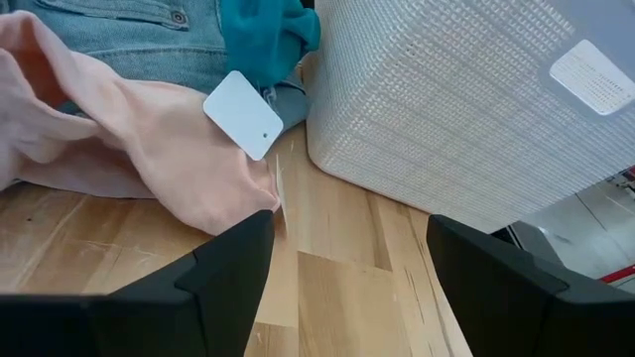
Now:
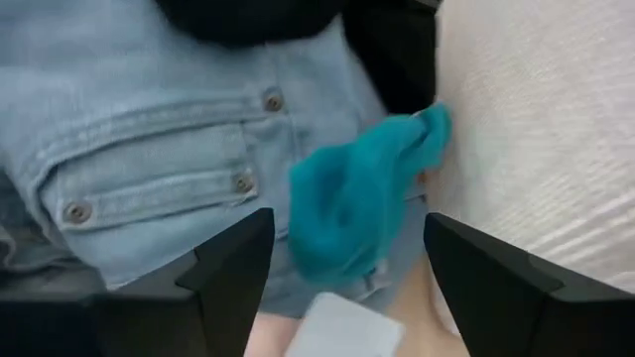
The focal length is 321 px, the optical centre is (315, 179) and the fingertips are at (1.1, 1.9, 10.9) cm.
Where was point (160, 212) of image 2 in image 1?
[115, 14]
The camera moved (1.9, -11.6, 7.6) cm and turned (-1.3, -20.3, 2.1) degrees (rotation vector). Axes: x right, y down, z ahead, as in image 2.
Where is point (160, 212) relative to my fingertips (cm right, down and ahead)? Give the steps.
Same point in image 1: (115, 14)
Lens distortion: small
With the camera's turn undone = (115, 14) rotated by (1.3, 20.3, -2.1) degrees = (243, 33)
Shift in y = 33 - 212 = -179 px
Pixels from centre = 33 - 179 = -146 px
Depth = (focal length × move down - pixels from centre × move ahead) / shift = (321 × (-11.6) - (-146) × 7.6) / (-179) = (-3723.6 - (-1109.6)) / (-179) = -2614 / (-179) = 14.6 cm
Right of the camera = (x - centre x) × depth / focal length = (160 - 315) × 14.6 / 321 = -7.0 cm
Down from the camera = (y - centre y) × depth / focal length = (212 - 179) × 14.6 / 321 = 1.5 cm
From the fingertips = (right, down, depth) - fingertips = (-7.0, 1.5, 14.6) - (1.1, 1.9, 10.9) = (-8.1, -0.4, 3.7) cm
If I closed now, would that point be between the fingertips? no
